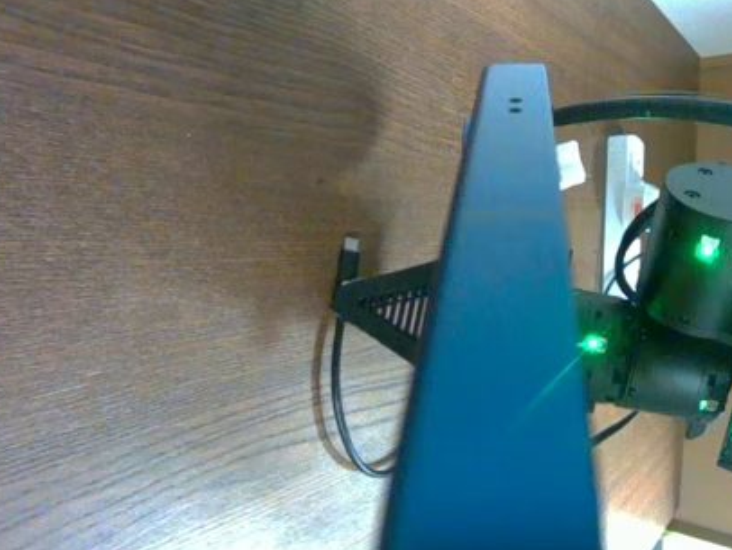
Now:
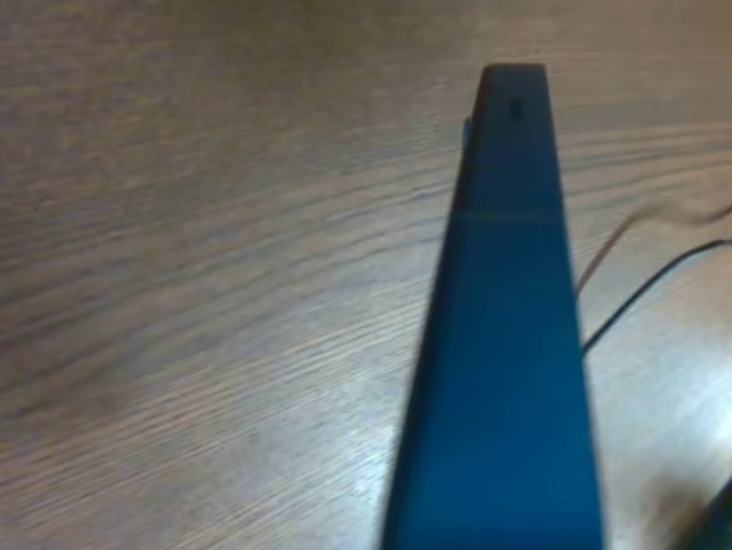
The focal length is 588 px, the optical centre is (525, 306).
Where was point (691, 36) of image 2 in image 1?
hidden
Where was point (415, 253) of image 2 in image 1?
[268, 458]
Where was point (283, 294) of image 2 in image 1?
[164, 497]
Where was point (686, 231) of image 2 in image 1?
hidden
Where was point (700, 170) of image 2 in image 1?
hidden
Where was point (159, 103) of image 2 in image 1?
[97, 375]
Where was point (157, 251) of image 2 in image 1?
[77, 474]
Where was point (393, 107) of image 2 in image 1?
[259, 358]
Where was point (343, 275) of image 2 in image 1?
[211, 479]
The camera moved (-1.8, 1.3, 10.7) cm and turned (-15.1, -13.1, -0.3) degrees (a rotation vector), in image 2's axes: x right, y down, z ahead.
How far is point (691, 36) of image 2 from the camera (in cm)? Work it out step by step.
Same point in image 1: hidden, so can't triangulate
Depth by eye ≈ 32.5 cm
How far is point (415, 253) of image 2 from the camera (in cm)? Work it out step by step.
Same point in image 1: (268, 458)
Lens distortion: small
With the camera's turn undone = (268, 458) rotated by (15.1, 13.1, 0.3) degrees = (421, 294)
Parallax in y = 294 - 253 = 41 px
Pixels from centre = 294 - 306 = -12 px
Depth = (focal length * move down - pixels from centre * move ahead) / parallax = (588 * 1.3 - (-12) * 10.7) / 41 = (764.4 - (-128.4)) / 41 = 892.8 / 41 = 21.8 cm
